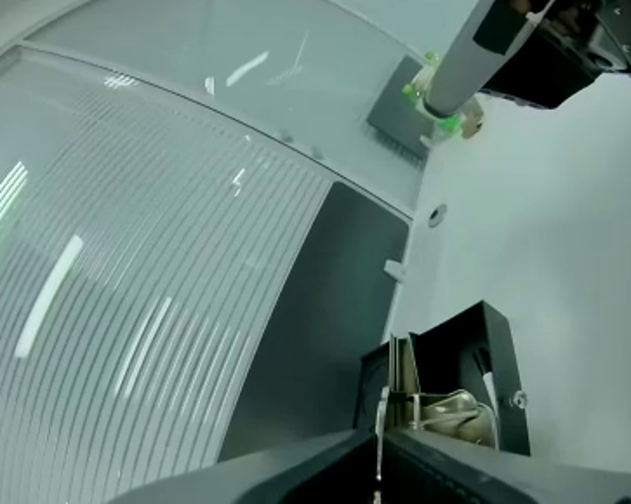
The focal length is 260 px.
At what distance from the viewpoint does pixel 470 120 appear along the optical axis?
623mm

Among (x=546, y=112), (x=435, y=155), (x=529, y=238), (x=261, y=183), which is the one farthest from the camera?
(x=435, y=155)

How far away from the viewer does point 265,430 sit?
38.4cm

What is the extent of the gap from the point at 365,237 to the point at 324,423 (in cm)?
42.0

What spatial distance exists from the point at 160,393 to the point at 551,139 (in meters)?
0.805

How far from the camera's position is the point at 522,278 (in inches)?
10.87

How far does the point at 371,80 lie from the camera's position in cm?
101.0

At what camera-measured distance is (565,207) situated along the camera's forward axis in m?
0.255

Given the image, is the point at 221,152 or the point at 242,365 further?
the point at 221,152

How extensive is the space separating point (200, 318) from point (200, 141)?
43.1cm

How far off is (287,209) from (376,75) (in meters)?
0.849

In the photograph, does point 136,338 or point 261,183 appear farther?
point 261,183

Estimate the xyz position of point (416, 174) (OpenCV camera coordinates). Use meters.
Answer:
(0.327, -0.269, 0.835)

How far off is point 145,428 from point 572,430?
59.5cm

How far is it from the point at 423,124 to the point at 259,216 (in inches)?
29.28

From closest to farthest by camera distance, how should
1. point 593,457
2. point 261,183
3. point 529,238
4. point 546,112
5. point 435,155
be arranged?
point 593,457, point 529,238, point 546,112, point 261,183, point 435,155

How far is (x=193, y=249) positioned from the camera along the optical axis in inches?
20.72

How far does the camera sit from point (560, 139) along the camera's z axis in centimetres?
31.1

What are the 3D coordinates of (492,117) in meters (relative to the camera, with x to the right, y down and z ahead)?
(0.438, -0.375, 0.566)

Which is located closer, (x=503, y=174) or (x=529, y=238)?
(x=529, y=238)

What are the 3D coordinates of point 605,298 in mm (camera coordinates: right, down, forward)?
(280, 32, 158)

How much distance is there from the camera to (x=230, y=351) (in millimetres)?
463

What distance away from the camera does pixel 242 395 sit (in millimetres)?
401
